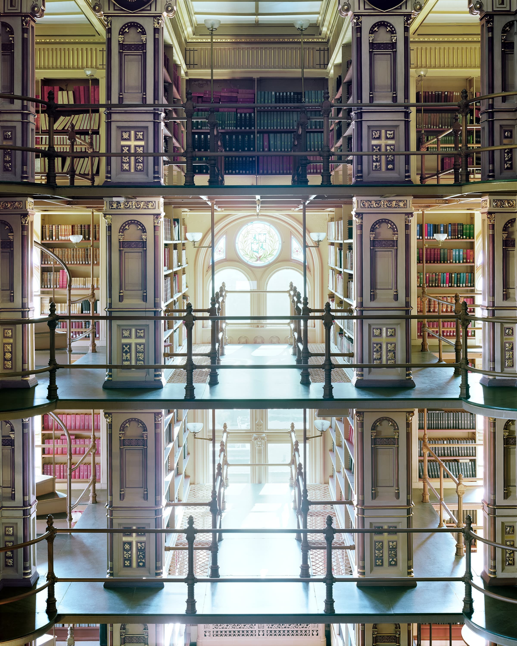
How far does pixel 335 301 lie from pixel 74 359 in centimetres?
394

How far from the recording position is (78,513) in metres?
8.49

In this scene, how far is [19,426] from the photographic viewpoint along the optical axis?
17.1 ft

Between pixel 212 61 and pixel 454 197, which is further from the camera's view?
pixel 212 61

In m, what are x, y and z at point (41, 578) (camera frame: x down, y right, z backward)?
(2.33, -1.98, -5.39)

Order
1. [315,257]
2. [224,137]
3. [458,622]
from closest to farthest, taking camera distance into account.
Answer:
[458,622] → [224,137] → [315,257]

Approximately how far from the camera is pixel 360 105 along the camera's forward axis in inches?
203

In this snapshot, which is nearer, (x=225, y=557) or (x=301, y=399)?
(x=301, y=399)

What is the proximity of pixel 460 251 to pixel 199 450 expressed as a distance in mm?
5609

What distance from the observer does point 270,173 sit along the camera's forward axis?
7.73 m

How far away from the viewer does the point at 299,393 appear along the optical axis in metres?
5.09

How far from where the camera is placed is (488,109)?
17.7 feet

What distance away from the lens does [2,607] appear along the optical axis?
4.93m

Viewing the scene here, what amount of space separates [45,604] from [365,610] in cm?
270

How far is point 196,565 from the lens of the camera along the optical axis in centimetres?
740

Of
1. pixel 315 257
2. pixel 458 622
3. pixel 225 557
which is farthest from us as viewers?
pixel 315 257

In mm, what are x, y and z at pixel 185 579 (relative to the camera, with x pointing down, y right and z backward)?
(2120, -604, -4891)

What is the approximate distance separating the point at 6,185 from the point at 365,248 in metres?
3.16

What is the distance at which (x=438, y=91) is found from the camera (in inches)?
322

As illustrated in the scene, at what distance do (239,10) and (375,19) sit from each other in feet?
9.81

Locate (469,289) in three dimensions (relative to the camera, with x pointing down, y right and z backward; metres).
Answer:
(-0.48, 3.06, -8.59)

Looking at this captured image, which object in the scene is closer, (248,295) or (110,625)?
(110,625)

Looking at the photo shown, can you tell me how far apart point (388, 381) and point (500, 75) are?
116 inches
